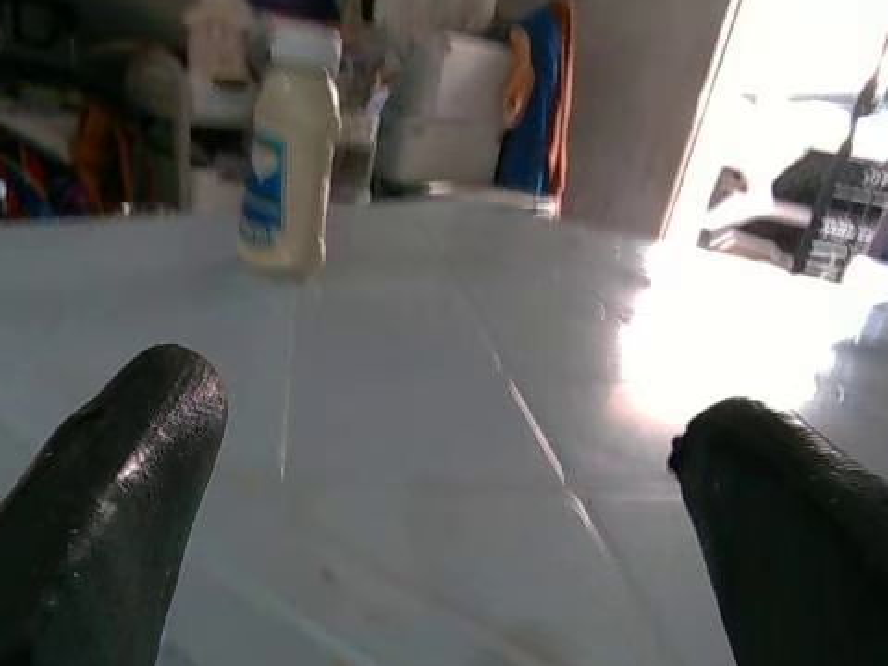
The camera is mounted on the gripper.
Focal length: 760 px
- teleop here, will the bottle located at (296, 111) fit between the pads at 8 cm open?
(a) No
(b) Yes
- b
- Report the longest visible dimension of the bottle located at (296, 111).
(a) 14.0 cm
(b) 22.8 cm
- a
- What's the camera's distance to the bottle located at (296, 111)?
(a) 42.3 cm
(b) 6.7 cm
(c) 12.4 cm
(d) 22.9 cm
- a
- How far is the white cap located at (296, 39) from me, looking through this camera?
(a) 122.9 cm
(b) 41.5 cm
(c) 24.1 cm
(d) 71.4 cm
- b
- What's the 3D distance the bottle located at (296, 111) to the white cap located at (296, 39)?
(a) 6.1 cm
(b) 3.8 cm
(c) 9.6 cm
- b
